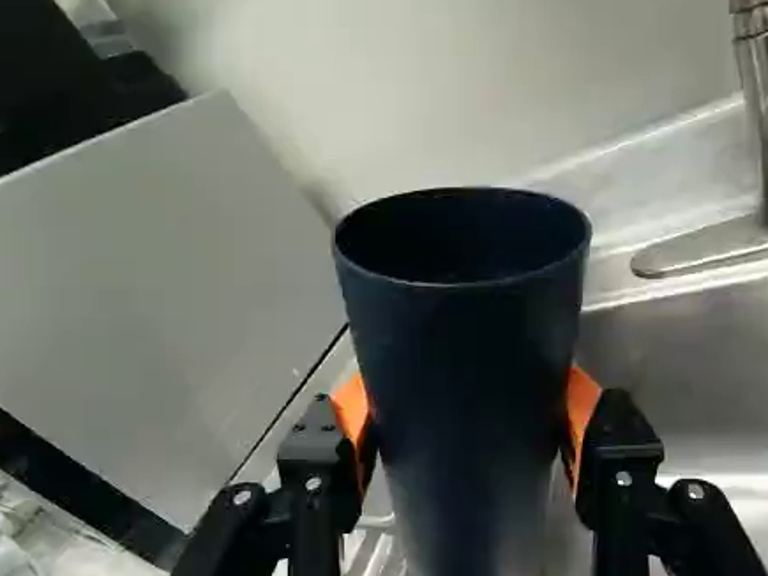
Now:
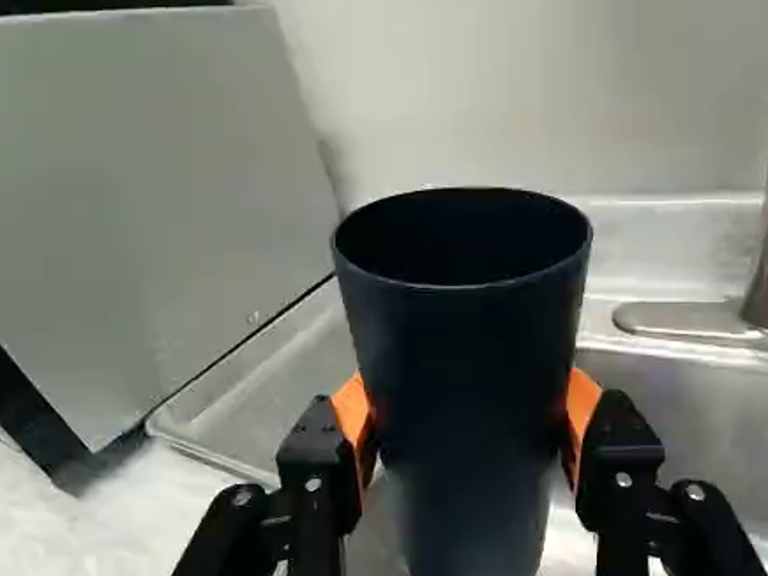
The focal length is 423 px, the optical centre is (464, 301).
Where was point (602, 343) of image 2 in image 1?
[630, 296]
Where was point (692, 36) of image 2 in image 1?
out of view
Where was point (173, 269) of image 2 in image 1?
[209, 351]
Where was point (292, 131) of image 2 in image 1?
[277, 192]
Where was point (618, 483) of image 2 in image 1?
on the gripper
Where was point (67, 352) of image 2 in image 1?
[139, 452]
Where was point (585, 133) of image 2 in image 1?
[548, 96]
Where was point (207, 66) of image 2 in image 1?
[182, 161]
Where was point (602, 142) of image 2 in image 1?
[568, 98]
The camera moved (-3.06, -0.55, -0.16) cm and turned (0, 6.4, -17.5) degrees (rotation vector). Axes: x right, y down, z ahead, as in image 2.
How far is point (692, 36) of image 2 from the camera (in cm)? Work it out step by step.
Same point in image 1: out of view, so can't triangulate
Depth by eye ≈ 37.0 cm
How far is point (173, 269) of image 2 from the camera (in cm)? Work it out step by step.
Same point in image 1: (209, 351)
Lens distortion: small
Without the rotation = (209, 351) rotated by (0, -6.4, 17.5) degrees = (137, 262)
Parallax in x = 137 - 173 = -36 px
Pixels from centre = 137 - 464 = -327 px
Depth = (focal length * move right - pixels from centre * move ahead) / parallax = (423 * (-3.06) - (-327) * (-0.16)) / (-36) = (-1294.38 - 52.32) / (-36) = -1346.7 / (-36) = 37.4 cm
